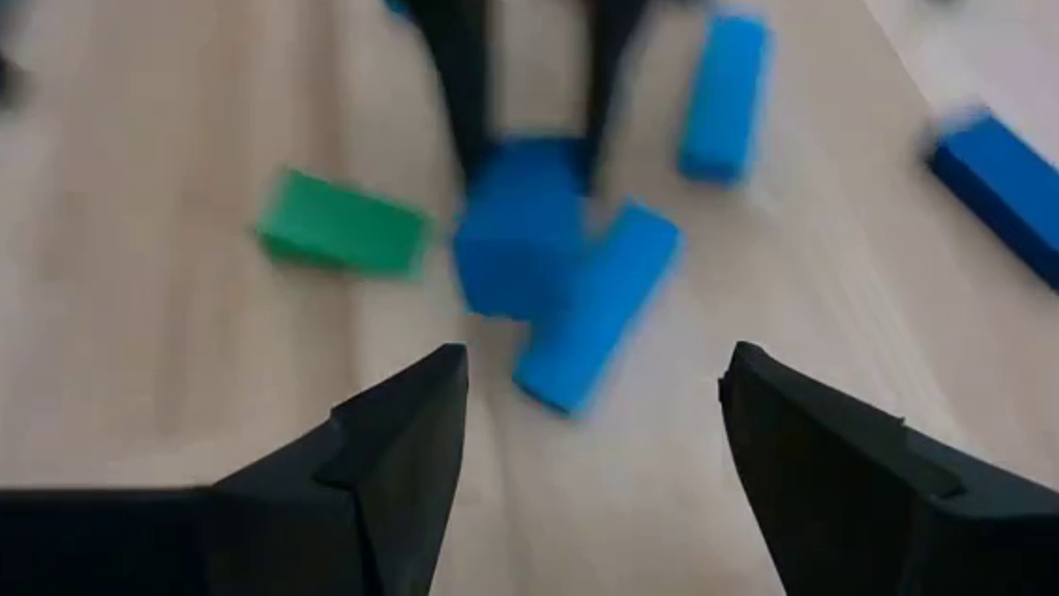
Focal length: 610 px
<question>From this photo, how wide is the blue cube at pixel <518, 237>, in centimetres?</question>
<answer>3.4 centimetres</answer>
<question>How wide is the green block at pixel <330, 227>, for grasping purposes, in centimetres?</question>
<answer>3.1 centimetres</answer>
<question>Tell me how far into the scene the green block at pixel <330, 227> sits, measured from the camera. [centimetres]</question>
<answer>22.6 centimetres</answer>
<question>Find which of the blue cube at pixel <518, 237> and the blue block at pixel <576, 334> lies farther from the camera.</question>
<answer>the blue block</answer>
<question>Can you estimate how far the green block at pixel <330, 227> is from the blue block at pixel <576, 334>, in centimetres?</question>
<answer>10.1 centimetres</answer>
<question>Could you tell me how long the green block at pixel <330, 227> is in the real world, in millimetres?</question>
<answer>59 millimetres</answer>
